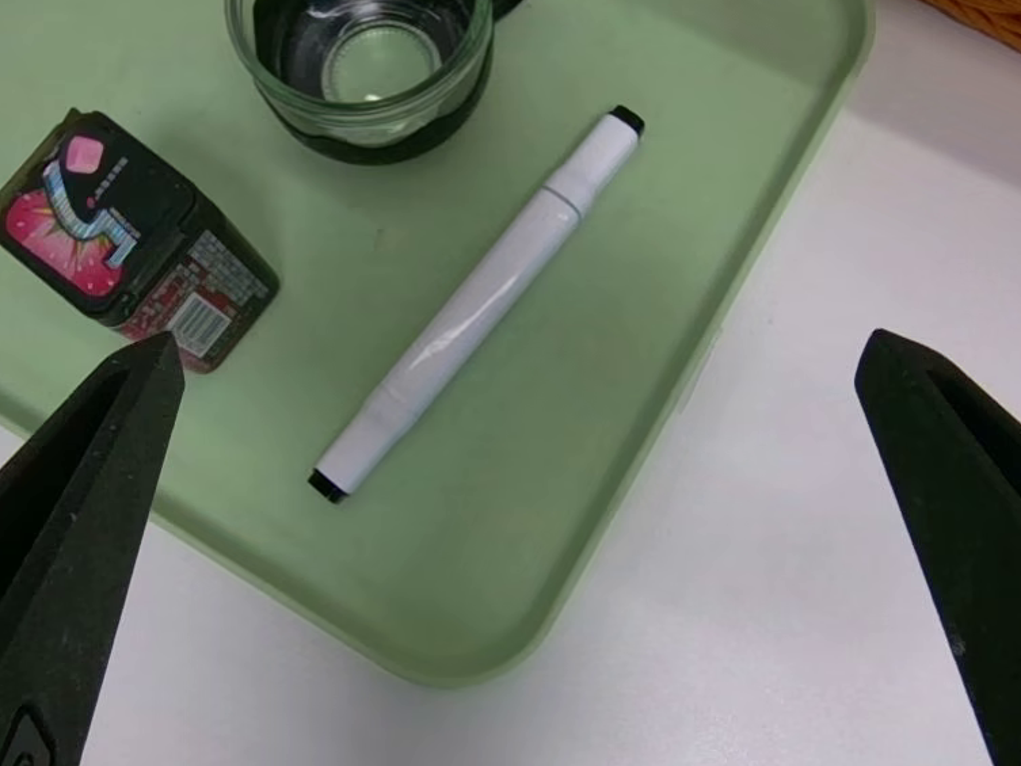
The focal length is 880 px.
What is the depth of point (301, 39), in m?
0.28
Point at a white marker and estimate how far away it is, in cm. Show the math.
Position in the image: (557, 206)
Edge pixels: (322, 494), (634, 114)
Size in pixels = √((634 - 322)² + (494 - 114)²) = 492 px
Physical size ≈ 15.3 cm
Depth = focal length × physical size / size in pixels = 880 × 15.3 / 492 = 27.4 cm
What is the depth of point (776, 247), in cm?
28.2
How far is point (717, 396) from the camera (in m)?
0.28
